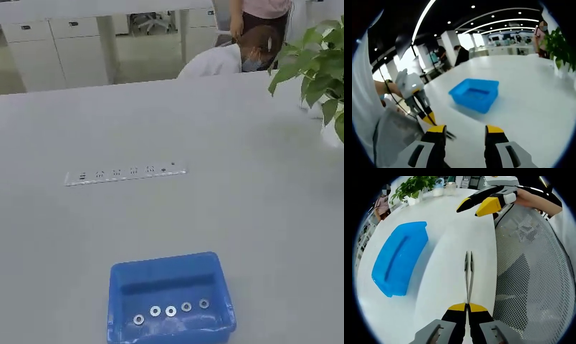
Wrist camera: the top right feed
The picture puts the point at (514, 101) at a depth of 0.21 meters.
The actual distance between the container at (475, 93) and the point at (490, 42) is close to 5.65 meters.
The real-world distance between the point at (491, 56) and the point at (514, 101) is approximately 0.92 meters.
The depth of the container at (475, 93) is 0.32 meters.
